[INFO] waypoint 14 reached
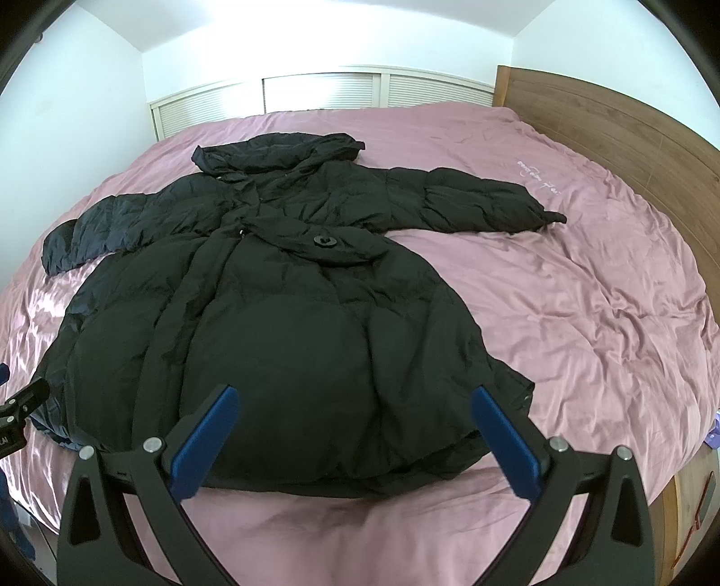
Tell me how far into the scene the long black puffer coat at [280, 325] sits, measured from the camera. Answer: 23.9 centimeters
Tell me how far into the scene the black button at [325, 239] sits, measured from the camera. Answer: 35.6 centimeters
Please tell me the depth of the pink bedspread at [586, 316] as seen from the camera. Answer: 34.6 centimeters
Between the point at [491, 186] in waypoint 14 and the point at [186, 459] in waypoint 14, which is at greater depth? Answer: the point at [491, 186] in waypoint 14
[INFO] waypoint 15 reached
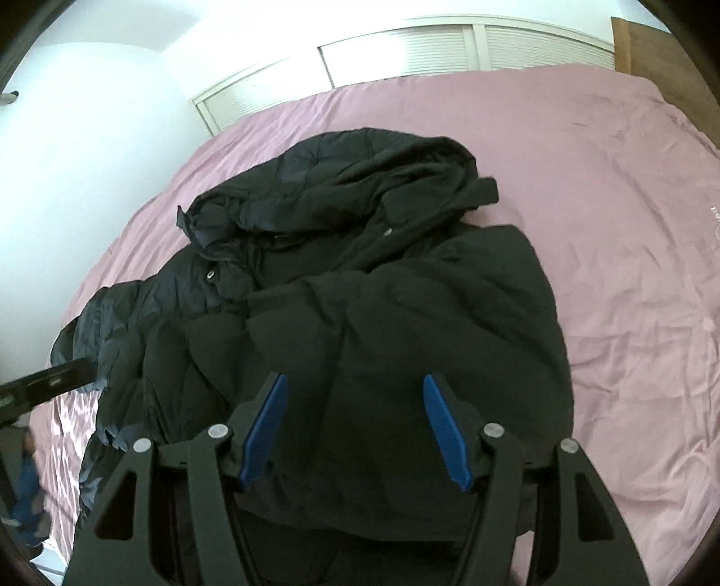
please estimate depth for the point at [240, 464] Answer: 6.1 centimeters
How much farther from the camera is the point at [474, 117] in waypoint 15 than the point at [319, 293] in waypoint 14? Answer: 18.0 centimeters
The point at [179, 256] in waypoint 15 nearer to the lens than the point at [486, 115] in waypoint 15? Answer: yes
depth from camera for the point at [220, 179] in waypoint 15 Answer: 64.5 centimeters
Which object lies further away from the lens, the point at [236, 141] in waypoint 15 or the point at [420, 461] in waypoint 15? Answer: the point at [236, 141] in waypoint 15
